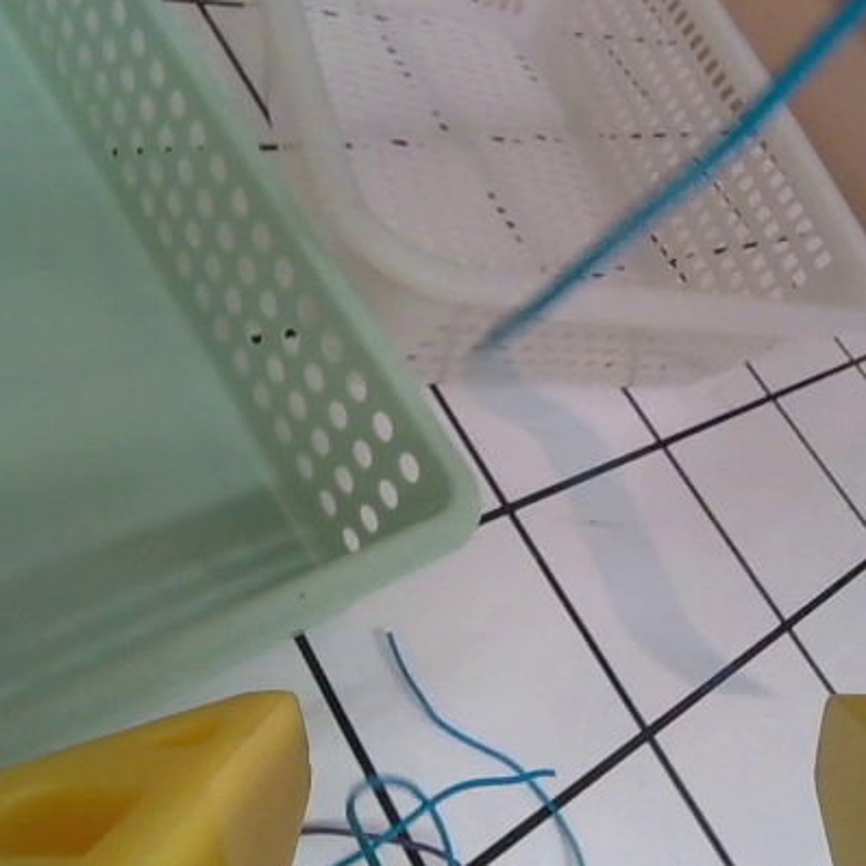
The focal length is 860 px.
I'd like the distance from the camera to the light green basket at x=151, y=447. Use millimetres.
282 mm
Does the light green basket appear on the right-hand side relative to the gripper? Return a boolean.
false
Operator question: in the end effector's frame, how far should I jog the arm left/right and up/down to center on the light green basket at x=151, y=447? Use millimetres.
134 mm left / 61 mm down
